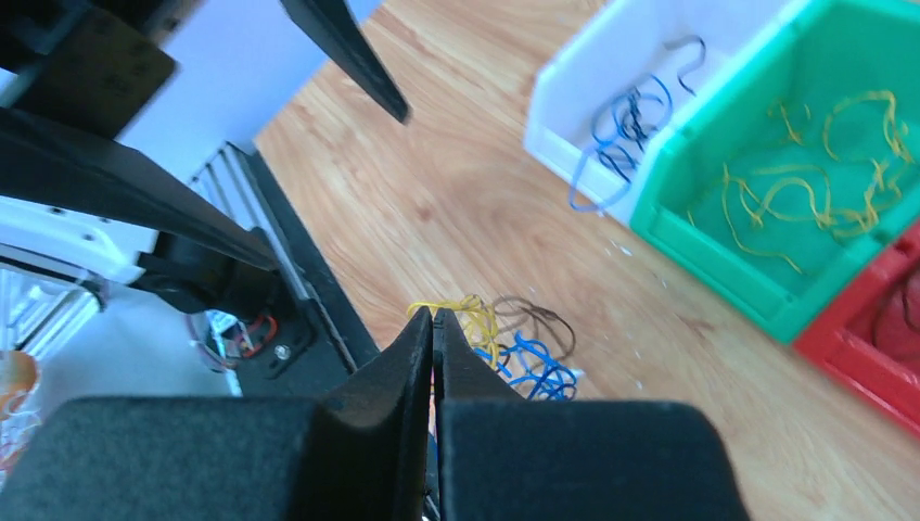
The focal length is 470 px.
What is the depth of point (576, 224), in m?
0.39
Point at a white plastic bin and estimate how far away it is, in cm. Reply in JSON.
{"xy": [614, 53], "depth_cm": 38.8}
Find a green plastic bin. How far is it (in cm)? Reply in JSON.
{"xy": [841, 54], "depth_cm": 29.4}
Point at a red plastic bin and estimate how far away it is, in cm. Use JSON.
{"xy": [847, 350], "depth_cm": 23.7}
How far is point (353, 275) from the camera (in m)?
0.48
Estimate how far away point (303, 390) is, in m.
0.45
